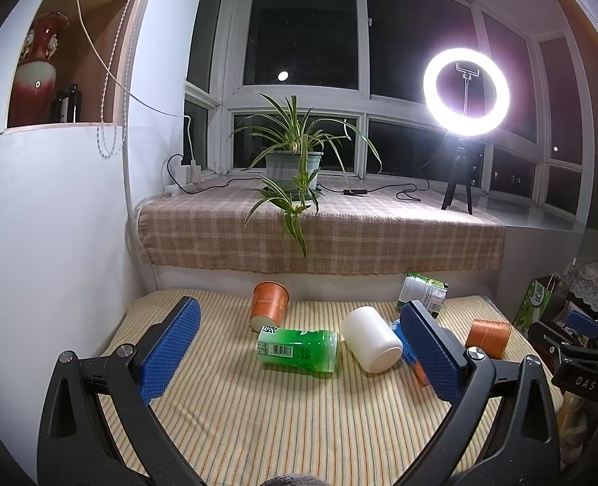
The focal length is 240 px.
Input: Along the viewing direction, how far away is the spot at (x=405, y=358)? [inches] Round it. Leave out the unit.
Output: 14
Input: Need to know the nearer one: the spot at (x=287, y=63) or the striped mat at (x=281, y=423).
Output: striped mat at (x=281, y=423)
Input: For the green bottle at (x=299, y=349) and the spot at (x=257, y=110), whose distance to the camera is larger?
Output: spot at (x=257, y=110)
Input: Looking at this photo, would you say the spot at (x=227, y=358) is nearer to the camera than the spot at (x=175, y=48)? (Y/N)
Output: Y
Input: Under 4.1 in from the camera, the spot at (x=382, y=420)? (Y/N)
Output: N
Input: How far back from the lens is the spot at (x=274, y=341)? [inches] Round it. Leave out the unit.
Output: 13
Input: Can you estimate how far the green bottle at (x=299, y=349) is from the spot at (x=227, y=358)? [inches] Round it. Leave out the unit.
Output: 5
